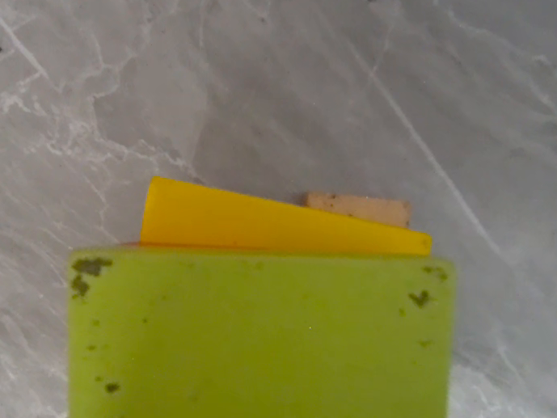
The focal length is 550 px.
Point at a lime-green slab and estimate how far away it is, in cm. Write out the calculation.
Pixel: (259, 354)
Endpoints: (70, 346), (448, 358)
Apparent span = √((448 - 70)² + (358 - 346)²) = 378 px
Actual span ≈ 5.9 cm
Depth = focal length · actual span / apparent span = 550 · 5.9 / 378 = 8.6 cm
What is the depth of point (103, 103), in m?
0.140
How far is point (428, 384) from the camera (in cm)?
8.5
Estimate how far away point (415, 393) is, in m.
0.085
